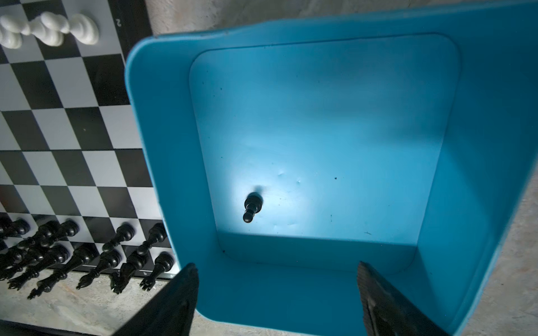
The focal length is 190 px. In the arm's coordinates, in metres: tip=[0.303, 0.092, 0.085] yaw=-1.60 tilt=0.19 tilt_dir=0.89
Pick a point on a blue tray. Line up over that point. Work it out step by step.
Blue tray: at (162, 145)
Going straight down, the gripper lands at: (287, 194)
Gap right in the image: about -0.071 m
Gap up in the image: about 0.050 m
Image right, in the arm's axes = (cos(yaw), sin(yaw)) = (cos(-1.60), sin(-1.60)) = (-0.029, -1.000)
Image up, in the arm's axes = (-sin(yaw), cos(yaw)) = (1.000, -0.029)
Move = gap right * image right + gap up * image up = -0.071 * (-0.029, -1.000) + 0.050 * (1.000, -0.029) = (0.052, 0.070) m
Target = tip + move = (0.303, 0.092) + (0.052, 0.070) = (0.355, 0.162) m
Distance to move = sqrt(0.052^2 + 0.070^2) = 0.087 m
Lined up before the move (within 0.02 m)? 0.087 >= 0.02, so no
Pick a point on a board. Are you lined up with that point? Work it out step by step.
Board: at (58, 131)
Going straight down, the gripper lands at: (287, 194)
Gap right in the image: about -0.191 m
Gap up in the image: about 0.049 m
Image right, in the arm's axes = (cos(yaw), sin(yaw)) = (cos(-1.60), sin(-1.60)) = (-0.029, -1.000)
Image up, in the arm's axes = (-sin(yaw), cos(yaw)) = (1.000, -0.029)
Move = gap right * image right + gap up * image up = -0.191 * (-0.029, -1.000) + 0.049 * (1.000, -0.029) = (0.055, 0.190) m
Target = tip + move = (0.303, 0.092) + (0.055, 0.190) = (0.358, 0.282) m
Distance to move = sqrt(0.055^2 + 0.190^2) = 0.198 m
Lined up (within 0.02 m)? 0.198 >= 0.02, so no
